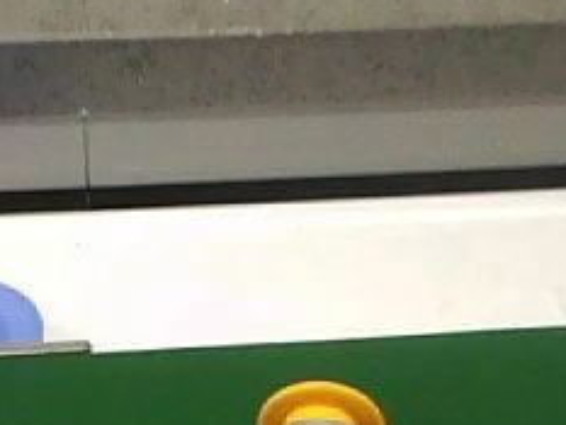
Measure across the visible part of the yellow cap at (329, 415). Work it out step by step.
Actual span ≈ 3.7 cm
Opposite edges: (261, 411), (384, 419)
Span in pixels = √((384 − 261)² + (419 − 411)²) = 123 px
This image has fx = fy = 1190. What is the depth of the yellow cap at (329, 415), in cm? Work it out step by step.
Distance = focal length × actual span / span in pixels = 1190 × 3.7 / 123 = 35.8 cm
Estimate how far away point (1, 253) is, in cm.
56.9
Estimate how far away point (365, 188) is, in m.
0.599
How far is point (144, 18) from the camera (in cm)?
54.7
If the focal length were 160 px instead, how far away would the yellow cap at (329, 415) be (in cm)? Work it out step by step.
Distance = focal length × actual span / span in pixels = 160 × 3.7 / 123 = 4.8 cm
